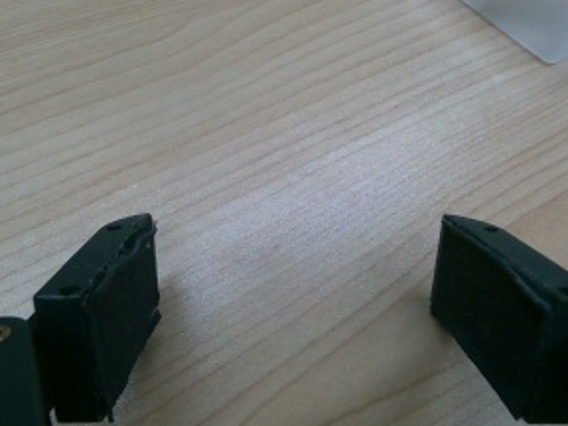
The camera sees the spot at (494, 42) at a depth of 16 centimeters.
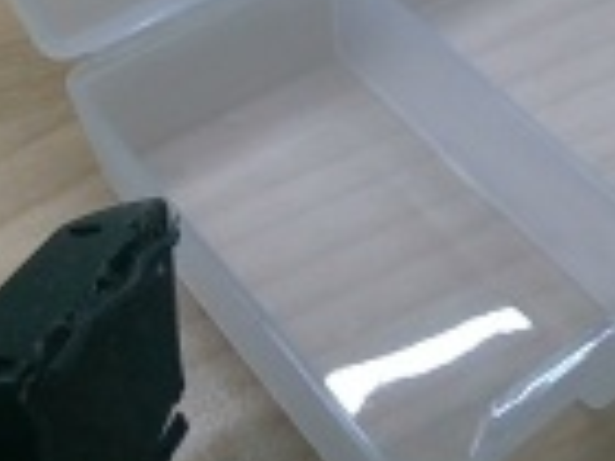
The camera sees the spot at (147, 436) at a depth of 9 centimeters.
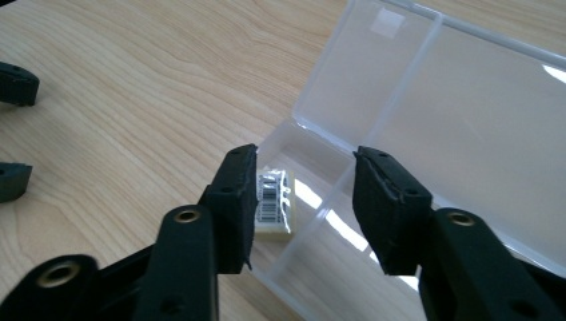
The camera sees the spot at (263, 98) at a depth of 19 centimeters.
